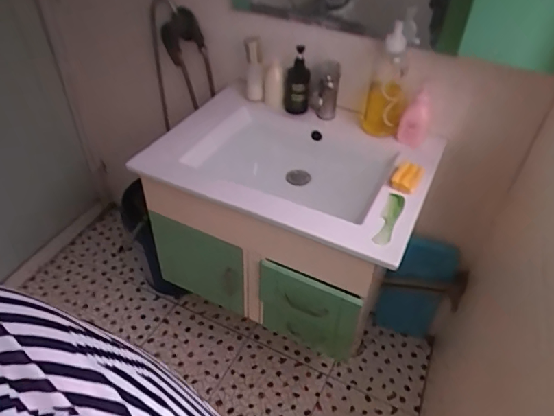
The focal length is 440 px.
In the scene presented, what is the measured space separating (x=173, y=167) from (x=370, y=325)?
94.7 centimetres

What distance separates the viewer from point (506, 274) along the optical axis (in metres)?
1.20

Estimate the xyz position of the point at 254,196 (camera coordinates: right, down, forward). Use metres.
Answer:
(-0.047, -0.024, 0.922)

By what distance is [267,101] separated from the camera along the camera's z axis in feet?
3.87

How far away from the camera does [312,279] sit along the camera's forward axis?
3.074ft

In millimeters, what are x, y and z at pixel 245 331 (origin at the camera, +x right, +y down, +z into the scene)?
(-110, 425, 1521)

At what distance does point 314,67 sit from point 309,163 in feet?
0.78

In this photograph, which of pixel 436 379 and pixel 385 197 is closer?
pixel 385 197

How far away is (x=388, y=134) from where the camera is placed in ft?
3.70

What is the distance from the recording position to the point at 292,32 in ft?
3.43

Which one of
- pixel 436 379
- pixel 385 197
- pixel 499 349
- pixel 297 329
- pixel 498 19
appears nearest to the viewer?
pixel 498 19

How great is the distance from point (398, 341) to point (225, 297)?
2.331 feet

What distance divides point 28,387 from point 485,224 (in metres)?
1.23

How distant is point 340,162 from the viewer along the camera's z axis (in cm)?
116.4

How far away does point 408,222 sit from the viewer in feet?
2.80

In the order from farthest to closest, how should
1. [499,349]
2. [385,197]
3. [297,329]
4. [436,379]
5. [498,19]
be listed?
[436,379], [499,349], [297,329], [385,197], [498,19]

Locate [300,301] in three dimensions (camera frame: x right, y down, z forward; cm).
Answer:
(5.2, 20.6, 97.4)

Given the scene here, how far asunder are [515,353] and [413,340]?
391mm

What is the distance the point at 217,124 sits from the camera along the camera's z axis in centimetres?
108.6

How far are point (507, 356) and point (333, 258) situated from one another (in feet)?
2.36

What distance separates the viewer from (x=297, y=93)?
1.12 m

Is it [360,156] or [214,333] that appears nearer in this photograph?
[360,156]
